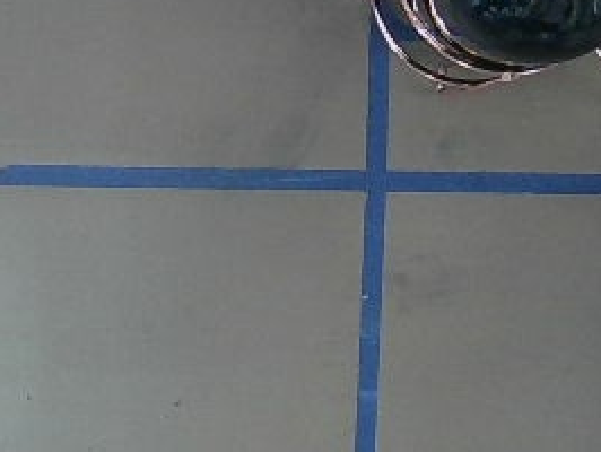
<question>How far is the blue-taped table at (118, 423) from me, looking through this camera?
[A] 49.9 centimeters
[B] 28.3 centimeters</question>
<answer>A</answer>
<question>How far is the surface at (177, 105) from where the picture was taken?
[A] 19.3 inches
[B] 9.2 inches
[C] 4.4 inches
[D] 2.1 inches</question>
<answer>A</answer>
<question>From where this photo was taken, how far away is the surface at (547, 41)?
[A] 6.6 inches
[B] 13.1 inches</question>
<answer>B</answer>
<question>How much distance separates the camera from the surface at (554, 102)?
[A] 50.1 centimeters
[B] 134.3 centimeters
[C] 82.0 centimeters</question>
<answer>A</answer>
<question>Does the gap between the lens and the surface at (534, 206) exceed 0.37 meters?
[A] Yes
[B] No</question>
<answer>A</answer>
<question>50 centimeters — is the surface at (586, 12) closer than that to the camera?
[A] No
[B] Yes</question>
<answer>B</answer>
